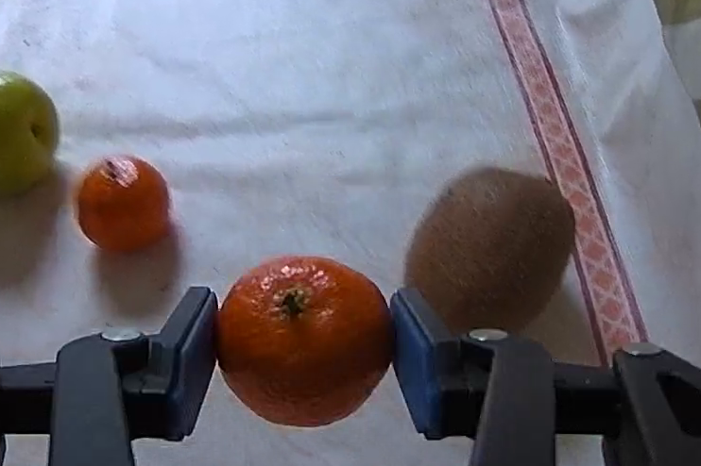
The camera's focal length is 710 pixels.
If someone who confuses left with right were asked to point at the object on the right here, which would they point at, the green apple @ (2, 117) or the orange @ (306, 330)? the green apple
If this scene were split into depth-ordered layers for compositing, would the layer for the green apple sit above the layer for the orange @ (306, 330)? no
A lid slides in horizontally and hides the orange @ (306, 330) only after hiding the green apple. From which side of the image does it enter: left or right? left
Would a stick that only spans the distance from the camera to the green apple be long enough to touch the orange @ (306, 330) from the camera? yes
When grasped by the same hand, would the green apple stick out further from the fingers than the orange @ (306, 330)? yes
